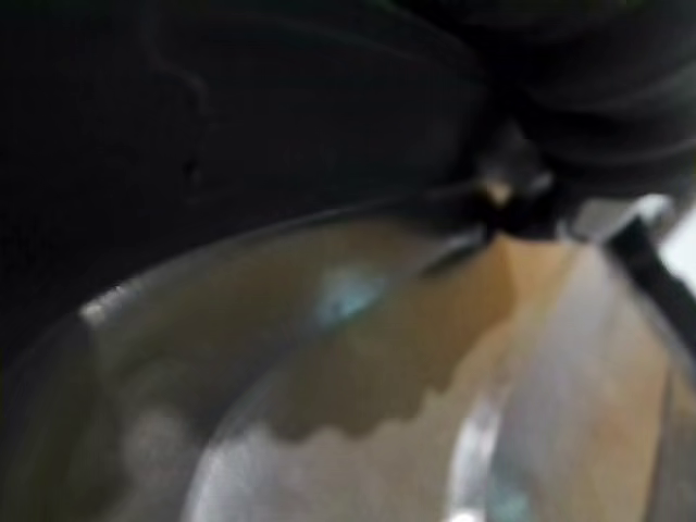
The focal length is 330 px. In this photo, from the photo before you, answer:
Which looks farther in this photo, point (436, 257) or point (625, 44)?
point (436, 257)

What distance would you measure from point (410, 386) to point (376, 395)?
1.4 cm

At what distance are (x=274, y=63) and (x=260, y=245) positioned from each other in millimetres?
63

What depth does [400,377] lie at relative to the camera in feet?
0.40

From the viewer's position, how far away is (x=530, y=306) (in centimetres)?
15.6

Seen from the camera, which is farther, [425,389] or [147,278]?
[425,389]

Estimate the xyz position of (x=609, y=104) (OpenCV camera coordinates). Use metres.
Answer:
(0.047, -0.031, 0.062)

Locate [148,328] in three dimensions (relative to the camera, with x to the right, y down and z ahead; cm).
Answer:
(-3.7, 1.0, 5.8)

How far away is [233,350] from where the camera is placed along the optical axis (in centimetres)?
8.2

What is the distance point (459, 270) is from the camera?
0.12 m

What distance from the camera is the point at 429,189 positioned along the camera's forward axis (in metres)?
0.09

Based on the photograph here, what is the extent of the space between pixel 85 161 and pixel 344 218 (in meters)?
0.06

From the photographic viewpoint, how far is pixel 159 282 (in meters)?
0.06

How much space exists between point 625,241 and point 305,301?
12.6 centimetres

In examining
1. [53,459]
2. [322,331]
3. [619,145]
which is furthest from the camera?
[322,331]

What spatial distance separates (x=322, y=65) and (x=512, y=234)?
8.4cm

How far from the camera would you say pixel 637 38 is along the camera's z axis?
6.0cm

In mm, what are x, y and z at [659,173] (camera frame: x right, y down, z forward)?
(81, -26, 88)

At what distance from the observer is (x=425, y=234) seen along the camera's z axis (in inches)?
3.87

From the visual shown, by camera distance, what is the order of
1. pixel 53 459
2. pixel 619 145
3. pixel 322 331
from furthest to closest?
pixel 322 331, pixel 619 145, pixel 53 459

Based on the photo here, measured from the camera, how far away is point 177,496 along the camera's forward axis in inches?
2.81

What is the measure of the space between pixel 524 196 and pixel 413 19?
58mm

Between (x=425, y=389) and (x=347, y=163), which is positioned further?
(x=425, y=389)
